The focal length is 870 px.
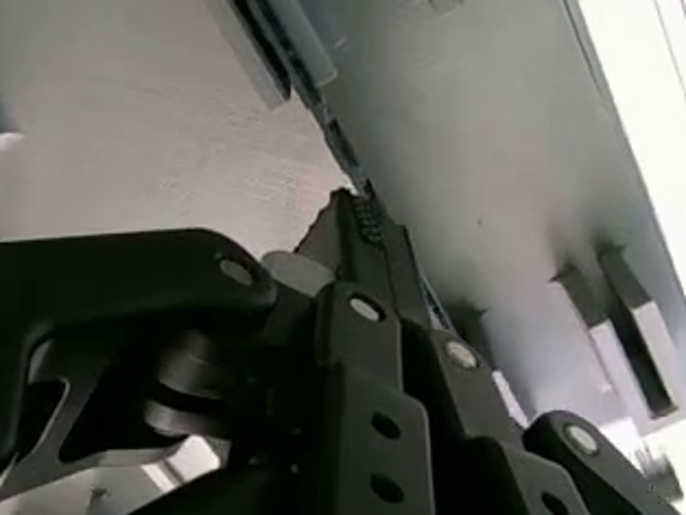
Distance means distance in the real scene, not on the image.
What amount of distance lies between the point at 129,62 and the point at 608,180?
0.358ft

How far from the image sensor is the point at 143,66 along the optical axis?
18.4cm

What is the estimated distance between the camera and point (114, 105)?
0.188 meters

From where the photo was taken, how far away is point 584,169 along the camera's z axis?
19.9 cm

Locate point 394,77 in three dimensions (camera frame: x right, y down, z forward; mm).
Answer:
(11, -38, 188)

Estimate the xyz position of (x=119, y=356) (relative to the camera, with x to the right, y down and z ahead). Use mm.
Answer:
(-27, 12, 103)

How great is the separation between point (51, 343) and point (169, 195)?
0.359ft

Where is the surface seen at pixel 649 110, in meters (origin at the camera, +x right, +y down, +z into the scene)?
(0.068, -0.033, 0.198)

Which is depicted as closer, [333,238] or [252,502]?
[252,502]

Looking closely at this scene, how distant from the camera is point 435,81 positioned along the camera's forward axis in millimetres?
189

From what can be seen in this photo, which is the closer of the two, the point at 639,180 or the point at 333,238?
the point at 333,238

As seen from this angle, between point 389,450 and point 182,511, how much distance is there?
23mm

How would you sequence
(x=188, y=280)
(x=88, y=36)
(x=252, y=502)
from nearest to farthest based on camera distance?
(x=252, y=502) → (x=188, y=280) → (x=88, y=36)

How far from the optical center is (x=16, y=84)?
18.5cm

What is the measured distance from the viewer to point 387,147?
19.4cm

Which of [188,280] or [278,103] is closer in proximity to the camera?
[188,280]

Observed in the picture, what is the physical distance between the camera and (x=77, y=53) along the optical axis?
183 mm

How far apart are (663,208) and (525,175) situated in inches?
1.42

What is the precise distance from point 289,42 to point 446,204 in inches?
2.33

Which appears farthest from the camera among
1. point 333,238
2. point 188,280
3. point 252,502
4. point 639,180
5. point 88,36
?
point 639,180

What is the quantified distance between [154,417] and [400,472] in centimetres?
3.7

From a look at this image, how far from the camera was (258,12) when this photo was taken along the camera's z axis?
156 millimetres

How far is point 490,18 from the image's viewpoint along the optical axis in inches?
7.21
